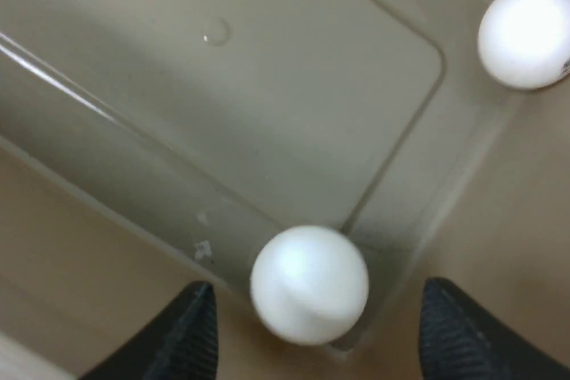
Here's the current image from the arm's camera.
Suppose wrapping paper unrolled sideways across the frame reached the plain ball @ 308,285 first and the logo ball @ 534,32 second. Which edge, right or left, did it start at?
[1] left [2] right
1
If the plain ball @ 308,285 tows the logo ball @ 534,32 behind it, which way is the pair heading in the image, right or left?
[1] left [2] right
1
